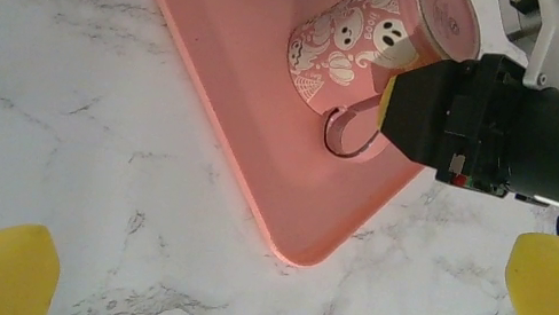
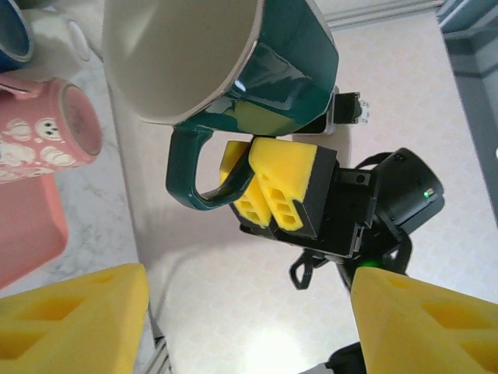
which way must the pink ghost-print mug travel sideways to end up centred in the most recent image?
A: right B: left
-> A
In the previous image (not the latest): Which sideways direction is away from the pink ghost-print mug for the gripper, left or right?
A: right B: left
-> B
